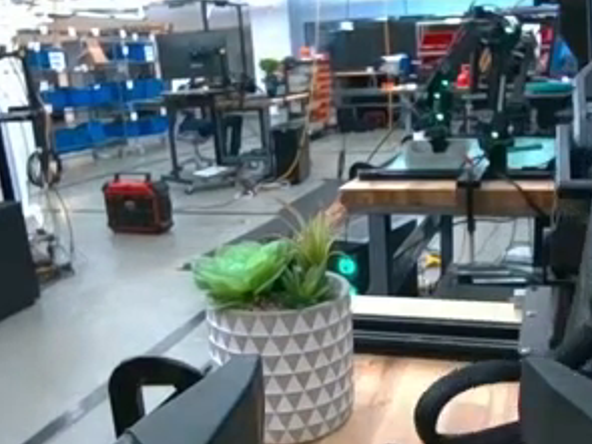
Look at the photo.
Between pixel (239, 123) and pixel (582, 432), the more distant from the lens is pixel (239, 123).
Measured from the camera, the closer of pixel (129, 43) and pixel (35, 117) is pixel (35, 117).
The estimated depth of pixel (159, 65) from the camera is 18.0 ft.
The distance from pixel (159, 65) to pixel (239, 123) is 2.6 ft.
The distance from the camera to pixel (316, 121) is 17.7 ft.
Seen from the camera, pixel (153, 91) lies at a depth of 18.4 ft.
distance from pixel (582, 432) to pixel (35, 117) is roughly 14.4 ft
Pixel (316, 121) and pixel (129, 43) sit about 5.3 ft from each other.
